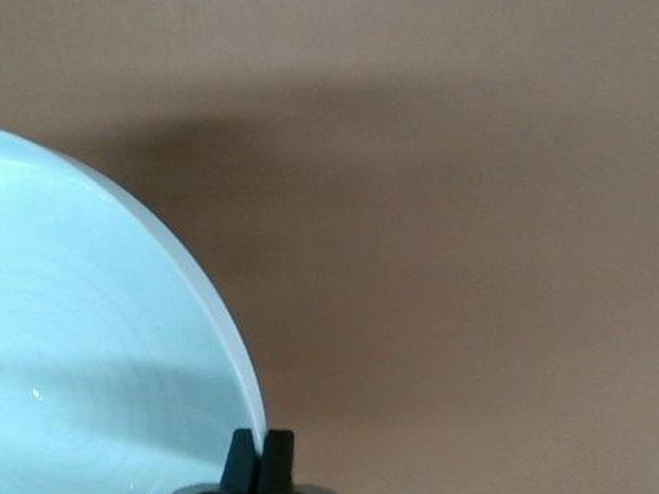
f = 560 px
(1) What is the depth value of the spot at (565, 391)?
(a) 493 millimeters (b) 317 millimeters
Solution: (a)
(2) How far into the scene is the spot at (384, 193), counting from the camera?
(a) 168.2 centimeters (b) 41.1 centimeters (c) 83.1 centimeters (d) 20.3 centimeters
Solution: (b)
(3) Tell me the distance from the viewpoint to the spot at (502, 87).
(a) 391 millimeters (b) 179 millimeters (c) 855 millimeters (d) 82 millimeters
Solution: (a)
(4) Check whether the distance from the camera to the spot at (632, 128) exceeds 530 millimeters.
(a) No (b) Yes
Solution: (a)
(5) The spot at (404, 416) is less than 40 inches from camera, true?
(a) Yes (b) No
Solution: (a)
